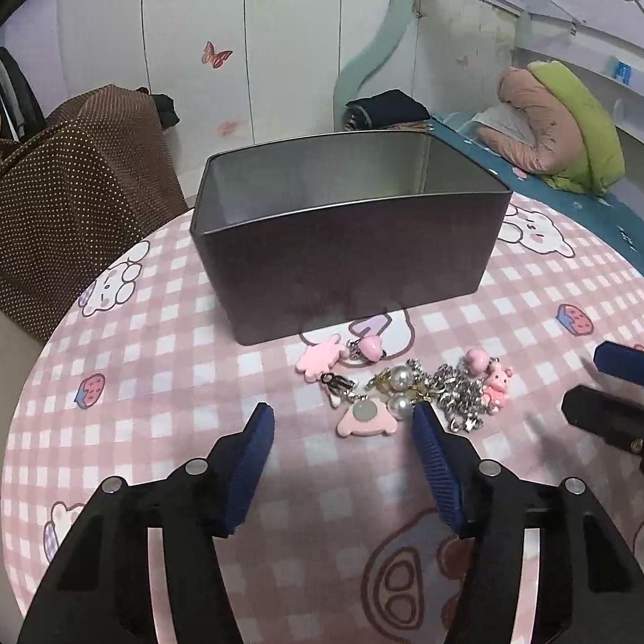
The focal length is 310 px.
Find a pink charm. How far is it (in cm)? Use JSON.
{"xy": [318, 358], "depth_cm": 13.9}
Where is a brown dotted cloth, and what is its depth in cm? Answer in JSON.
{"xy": [117, 173], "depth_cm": 41.0}
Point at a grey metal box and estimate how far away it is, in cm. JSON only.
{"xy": [309, 233], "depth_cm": 11.0}
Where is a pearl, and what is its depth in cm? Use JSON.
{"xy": [400, 407], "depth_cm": 12.9}
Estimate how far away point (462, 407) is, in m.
0.128
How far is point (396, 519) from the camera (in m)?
0.101
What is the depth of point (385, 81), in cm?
108.8
